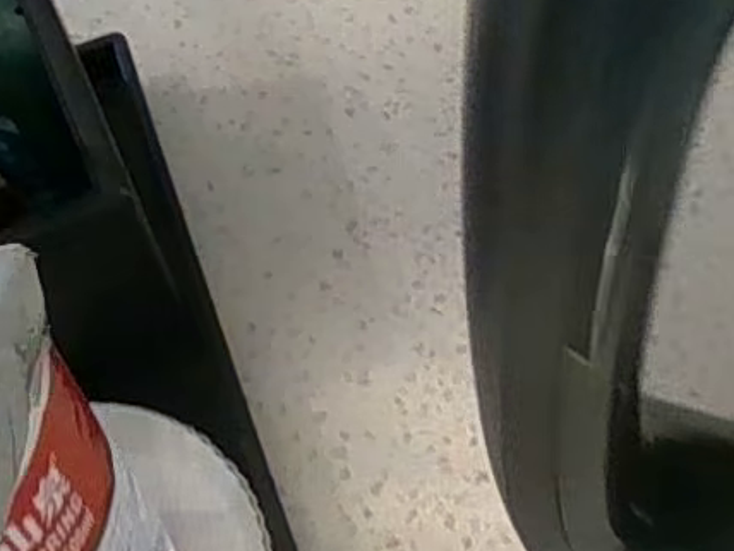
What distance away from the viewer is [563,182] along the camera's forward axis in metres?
0.096

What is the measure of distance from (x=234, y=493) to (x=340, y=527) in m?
0.030

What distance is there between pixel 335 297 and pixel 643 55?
231mm

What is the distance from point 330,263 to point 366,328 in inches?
1.05

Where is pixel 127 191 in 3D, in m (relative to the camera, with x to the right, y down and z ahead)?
(-0.054, -0.019, 0.253)

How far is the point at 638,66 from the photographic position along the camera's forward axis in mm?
85

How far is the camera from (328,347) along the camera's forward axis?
0.301 meters

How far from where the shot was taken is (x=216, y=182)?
346mm

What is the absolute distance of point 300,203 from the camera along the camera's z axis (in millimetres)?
336

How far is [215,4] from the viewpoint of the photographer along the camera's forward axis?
15.92 inches

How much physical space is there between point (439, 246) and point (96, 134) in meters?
0.104

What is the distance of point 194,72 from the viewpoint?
381mm

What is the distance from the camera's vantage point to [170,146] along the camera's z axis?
359mm

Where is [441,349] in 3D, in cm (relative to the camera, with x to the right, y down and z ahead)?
(2.0, 2.0, 29.6)

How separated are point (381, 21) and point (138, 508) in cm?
21.9

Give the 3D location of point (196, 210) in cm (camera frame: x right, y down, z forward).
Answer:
(-5.2, -1.9, 33.9)

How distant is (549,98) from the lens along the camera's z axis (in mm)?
90

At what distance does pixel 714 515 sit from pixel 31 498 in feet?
0.337
